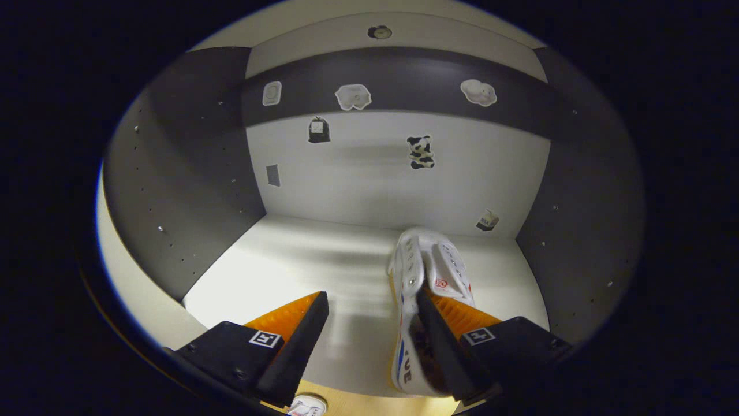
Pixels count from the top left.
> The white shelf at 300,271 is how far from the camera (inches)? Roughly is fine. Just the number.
9
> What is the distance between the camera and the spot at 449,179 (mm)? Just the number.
236
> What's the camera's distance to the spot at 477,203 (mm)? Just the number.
244
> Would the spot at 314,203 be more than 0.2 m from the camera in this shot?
yes
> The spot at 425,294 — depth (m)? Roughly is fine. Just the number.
0.13
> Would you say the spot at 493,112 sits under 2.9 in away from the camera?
no
